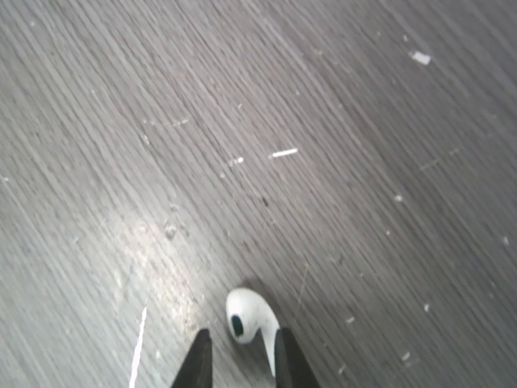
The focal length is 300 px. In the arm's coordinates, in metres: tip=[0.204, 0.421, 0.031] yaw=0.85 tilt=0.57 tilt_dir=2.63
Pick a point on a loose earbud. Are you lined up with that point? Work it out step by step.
Loose earbud: at (249, 312)
Going straight down, the gripper lands at: (246, 326)
Gap right in the image ≈ 0.001 m
Gap up in the image ≈ 0.005 m
Image right, in the arm's axes = (cos(yaw), sin(yaw)) = (cos(0.85), sin(0.85)) = (0.660, 0.751)
Image up, in the arm's axes = (-sin(yaw), cos(yaw)) = (-0.751, 0.660)
Move = gap right × image right + gap up × image up = 0.001 × (0.660, 0.751) + 0.005 × (-0.751, 0.660) = (-0.003, 0.004) m
New position = tip + move = (0.204, 0.421) + (-0.003, 0.004) = (0.201, 0.425) m
Length of the move = √((-0.003)² + 0.004²) = 0.005 m
Lined up (within 0.02 m)? 0.005 < 0.02, so yes
